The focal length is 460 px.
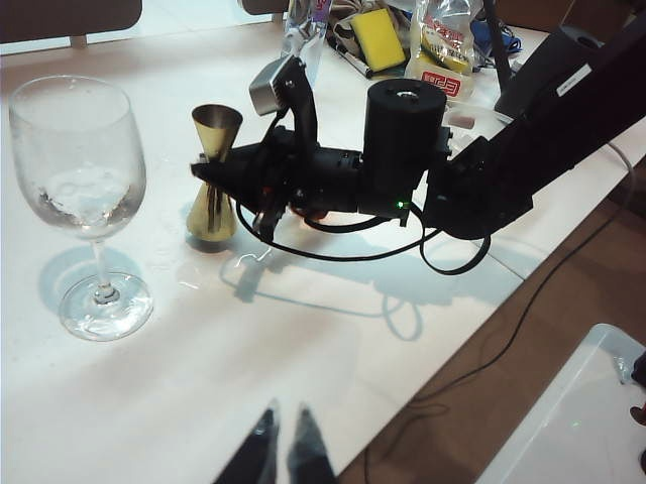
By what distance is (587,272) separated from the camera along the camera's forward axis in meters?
1.783

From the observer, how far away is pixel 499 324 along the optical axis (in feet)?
4.872

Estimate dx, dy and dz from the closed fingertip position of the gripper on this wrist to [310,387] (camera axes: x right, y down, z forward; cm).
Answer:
(-0.9, 8.7, 30.1)

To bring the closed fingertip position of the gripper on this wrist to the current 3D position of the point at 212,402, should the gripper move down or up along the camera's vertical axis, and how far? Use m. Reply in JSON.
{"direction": "down", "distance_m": 0.090}

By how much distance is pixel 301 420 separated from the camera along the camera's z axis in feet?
1.228

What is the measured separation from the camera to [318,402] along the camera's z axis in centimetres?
38.8

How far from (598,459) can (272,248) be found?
36.9 cm

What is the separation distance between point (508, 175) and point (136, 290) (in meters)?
0.333

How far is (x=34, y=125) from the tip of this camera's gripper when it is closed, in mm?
245

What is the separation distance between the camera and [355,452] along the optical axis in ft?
1.203

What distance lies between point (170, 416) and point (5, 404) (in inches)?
4.55

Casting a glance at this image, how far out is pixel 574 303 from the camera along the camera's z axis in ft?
5.388

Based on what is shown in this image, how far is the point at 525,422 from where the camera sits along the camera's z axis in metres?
0.423

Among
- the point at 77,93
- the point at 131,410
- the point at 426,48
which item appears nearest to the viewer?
the point at 77,93

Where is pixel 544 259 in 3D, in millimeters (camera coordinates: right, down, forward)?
(276, 21, 597)

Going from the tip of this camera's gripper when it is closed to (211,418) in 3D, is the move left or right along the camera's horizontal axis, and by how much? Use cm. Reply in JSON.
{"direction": "left", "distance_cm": 8.5}

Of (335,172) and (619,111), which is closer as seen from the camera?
(619,111)

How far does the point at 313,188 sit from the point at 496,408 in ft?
3.629

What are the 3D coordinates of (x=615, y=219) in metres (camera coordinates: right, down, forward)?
(1.293, -0.110, 2.100)

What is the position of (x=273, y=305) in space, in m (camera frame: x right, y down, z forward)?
(-0.057, 0.061, 0.448)

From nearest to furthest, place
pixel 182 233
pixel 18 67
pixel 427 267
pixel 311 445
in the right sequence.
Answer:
pixel 311 445 → pixel 182 233 → pixel 427 267 → pixel 18 67

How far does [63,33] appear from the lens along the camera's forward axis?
655 mm

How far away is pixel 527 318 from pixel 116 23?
1.412 metres

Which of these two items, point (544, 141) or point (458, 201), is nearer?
point (544, 141)

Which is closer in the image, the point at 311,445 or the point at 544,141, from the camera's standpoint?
the point at 311,445

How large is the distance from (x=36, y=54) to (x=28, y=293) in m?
0.435

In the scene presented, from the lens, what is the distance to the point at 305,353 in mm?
419
